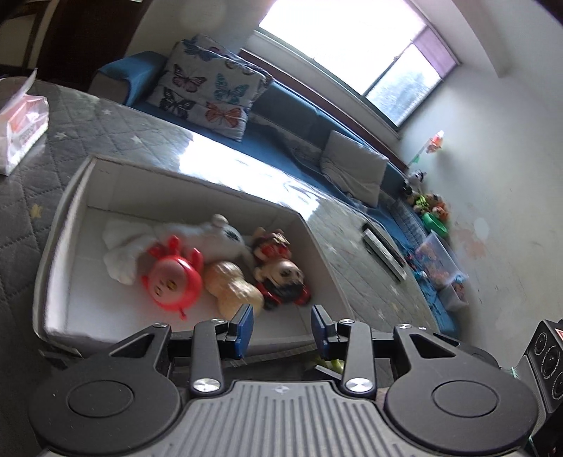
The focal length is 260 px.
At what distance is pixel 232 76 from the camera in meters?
1.271

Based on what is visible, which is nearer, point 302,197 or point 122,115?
point 122,115

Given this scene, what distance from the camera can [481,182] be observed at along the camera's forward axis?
5.794 ft

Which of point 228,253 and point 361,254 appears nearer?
point 228,253

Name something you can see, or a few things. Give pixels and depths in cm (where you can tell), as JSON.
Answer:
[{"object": "blue sofa", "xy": [292, 116], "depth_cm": 173.2}, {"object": "quilted table", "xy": [219, 159], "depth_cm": 47.8}, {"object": "butterfly-print cushion", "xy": [210, 88], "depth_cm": 125.6}, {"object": "window", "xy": [358, 45]}]

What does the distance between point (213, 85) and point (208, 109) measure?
15.4cm

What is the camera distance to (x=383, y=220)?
79.19 inches

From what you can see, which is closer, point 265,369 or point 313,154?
point 265,369

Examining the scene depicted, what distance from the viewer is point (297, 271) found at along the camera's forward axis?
29.8 centimetres

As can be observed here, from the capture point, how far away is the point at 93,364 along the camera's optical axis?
2.28 inches

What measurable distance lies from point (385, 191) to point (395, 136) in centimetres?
100.9

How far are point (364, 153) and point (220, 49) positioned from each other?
1.335m

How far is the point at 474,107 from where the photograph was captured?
6.135ft

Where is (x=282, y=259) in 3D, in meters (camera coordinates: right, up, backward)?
(-0.002, -0.014, -0.300)

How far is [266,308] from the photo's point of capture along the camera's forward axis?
0.275 m

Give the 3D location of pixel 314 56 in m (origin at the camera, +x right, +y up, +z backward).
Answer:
(0.307, 1.892, -2.077)

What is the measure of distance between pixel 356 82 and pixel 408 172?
113.0 centimetres

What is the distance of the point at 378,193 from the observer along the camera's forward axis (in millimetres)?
2061
